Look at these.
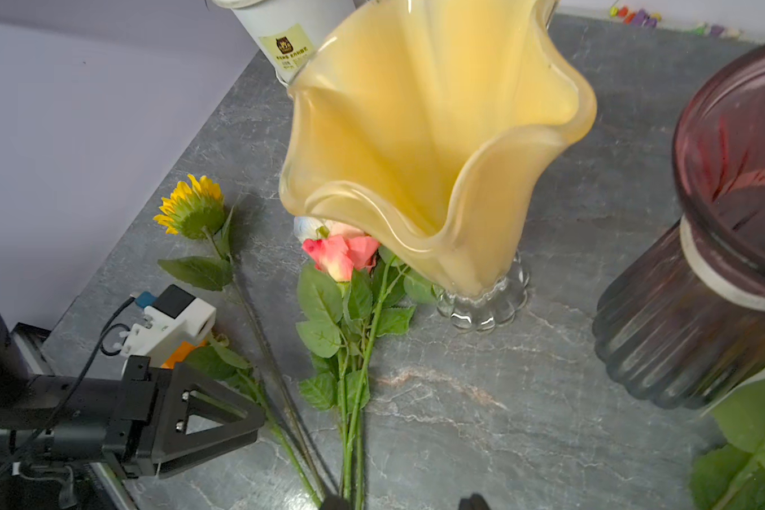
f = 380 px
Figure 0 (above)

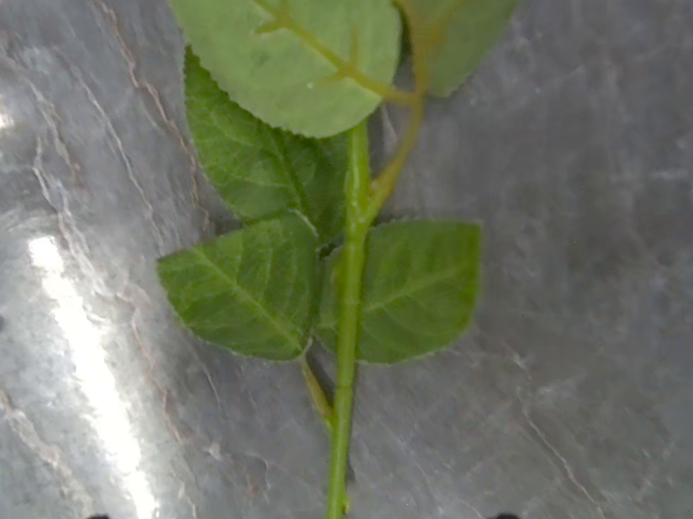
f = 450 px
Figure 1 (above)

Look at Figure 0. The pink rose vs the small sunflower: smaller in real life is the pink rose.
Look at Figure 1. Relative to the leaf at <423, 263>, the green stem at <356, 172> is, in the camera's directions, 17 millimetres left, 19 millimetres up and 7 millimetres back.
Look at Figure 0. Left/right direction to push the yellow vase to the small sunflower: left.
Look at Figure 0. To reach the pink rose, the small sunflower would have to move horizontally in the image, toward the right.
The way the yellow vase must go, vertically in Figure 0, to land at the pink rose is down.
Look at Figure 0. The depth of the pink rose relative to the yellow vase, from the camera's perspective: farther.
